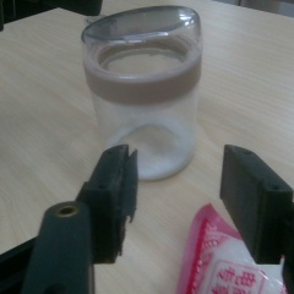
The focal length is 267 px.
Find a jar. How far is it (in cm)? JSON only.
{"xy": [146, 92], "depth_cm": 15.4}
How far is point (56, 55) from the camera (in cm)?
38.5
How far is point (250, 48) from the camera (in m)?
0.372
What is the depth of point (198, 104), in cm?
28.4
